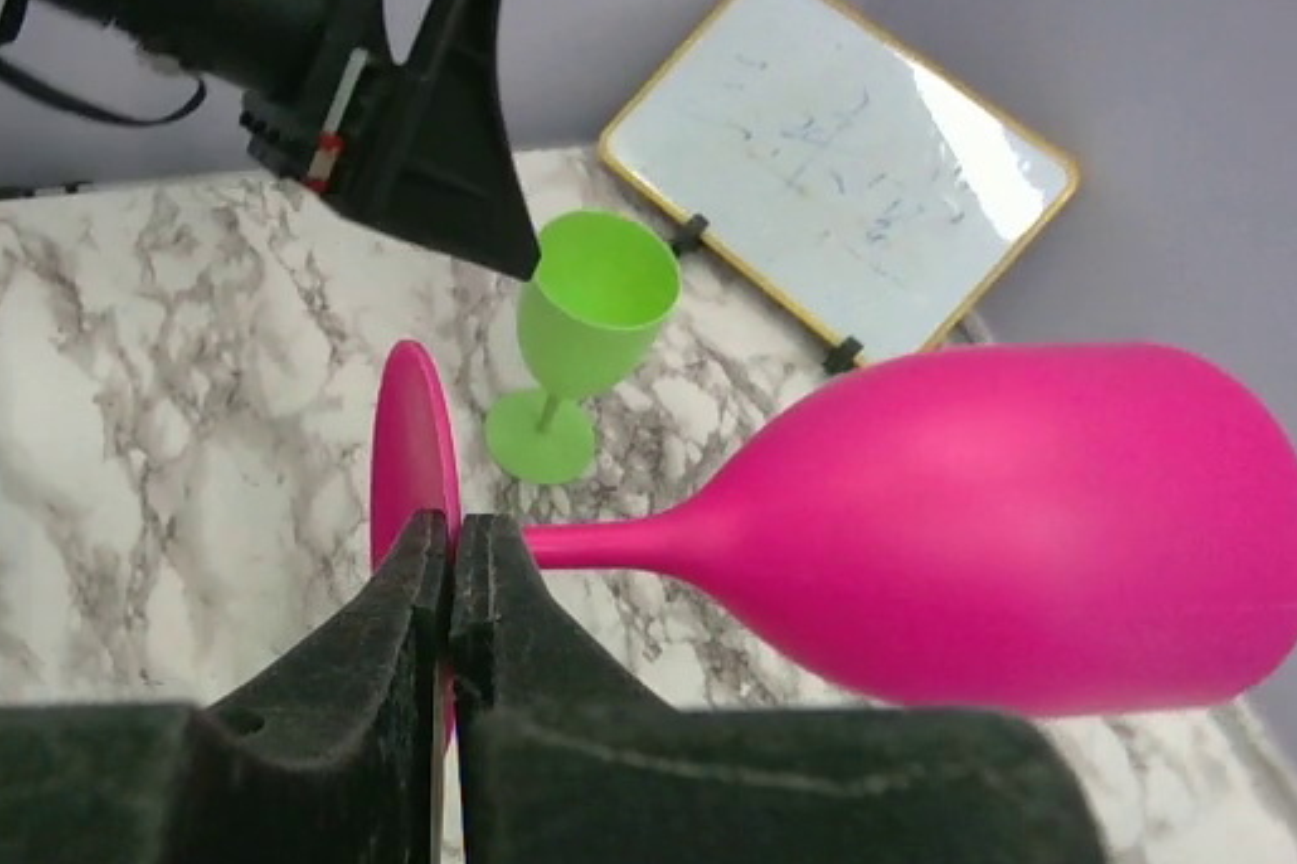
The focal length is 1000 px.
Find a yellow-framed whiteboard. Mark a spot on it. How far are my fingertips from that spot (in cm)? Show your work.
Where the fingertips would meet: at (460, 529), depth: about 14.9 cm
Yellow-framed whiteboard: at (862, 187), depth: about 73.7 cm
Forward = object depth - fingertip depth = 73.7 - 14.9 = 58.8 cm
Right of the fingertips: about 27.3 cm
Down from the fingertips: about -18.2 cm
Distance = sqrt(forward^2 + right^2 + down^2) = sqrt(58.8^2 + 27.3^2 + (-18.2)^2) = 67.3 cm
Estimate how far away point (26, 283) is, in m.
0.65
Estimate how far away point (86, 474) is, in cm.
58.0
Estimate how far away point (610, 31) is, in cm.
79.6
